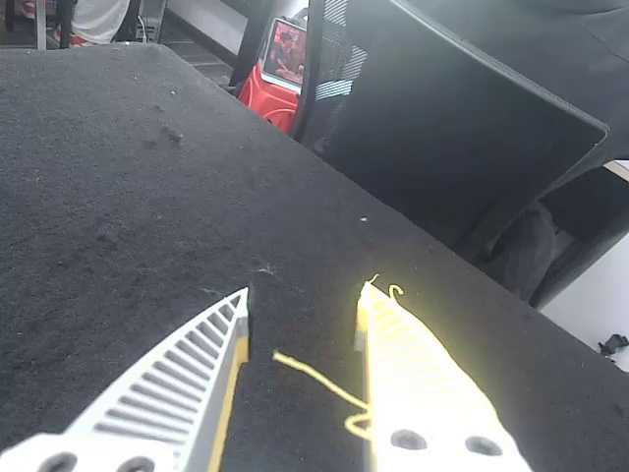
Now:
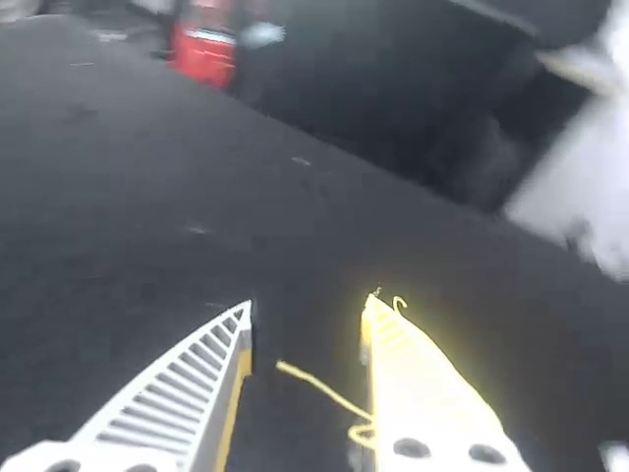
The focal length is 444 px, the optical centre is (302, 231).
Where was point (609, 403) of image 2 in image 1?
out of view
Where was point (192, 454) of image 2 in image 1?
on the gripper
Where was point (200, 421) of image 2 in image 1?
on the gripper
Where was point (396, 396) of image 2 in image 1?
on the gripper
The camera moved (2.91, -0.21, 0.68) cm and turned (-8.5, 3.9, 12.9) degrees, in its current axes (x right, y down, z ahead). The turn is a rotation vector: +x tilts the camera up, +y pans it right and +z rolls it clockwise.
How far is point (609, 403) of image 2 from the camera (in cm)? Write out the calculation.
In image 1: out of view, so can't triangulate
Depth by eye ≈ 31.4 cm
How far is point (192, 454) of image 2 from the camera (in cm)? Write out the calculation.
In image 1: it moves with the camera, so can't triangulate
Depth by eye ≈ 7.6 cm
